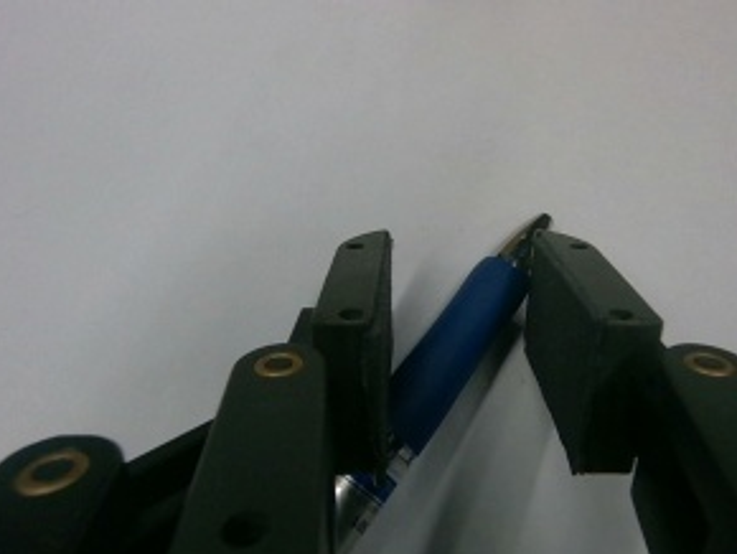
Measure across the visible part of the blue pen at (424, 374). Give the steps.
Real span ~ 1.1 cm
Endpoints: (405, 361), (456, 395)
Span in pixels = sqrt((456 - 405)**2 + (395 - 361)**2) = 61 px
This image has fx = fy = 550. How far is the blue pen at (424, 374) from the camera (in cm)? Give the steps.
Depth = focal length * real span / span in pixels = 550 * 1.1 / 61 = 9.9 cm
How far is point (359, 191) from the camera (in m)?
0.12
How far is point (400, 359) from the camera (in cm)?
10.7
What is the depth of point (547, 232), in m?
0.10
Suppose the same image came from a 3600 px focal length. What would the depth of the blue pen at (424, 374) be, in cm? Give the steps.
Depth = focal length * real span / span in pixels = 3600 * 1.1 / 61 = 64.9 cm
